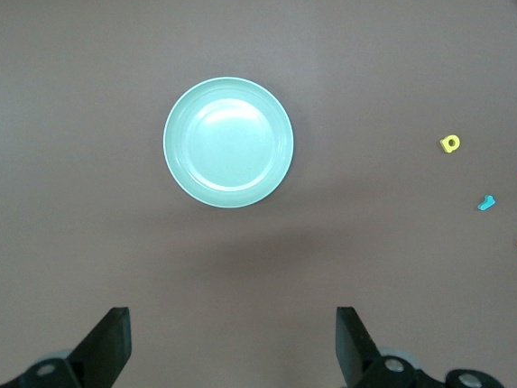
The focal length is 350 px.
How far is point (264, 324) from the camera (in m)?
0.599
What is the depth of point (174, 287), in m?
0.590
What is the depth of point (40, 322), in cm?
60.1
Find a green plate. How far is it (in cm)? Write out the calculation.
Position in the image: (228, 135)
Endpoints: (163, 142), (293, 142)
Span in the image = 293 - 163 = 130 px
Real span ≈ 19.8 cm
Depth = focal length × real span / span in the image = 350 × 19.8 / 130 = 53.3 cm
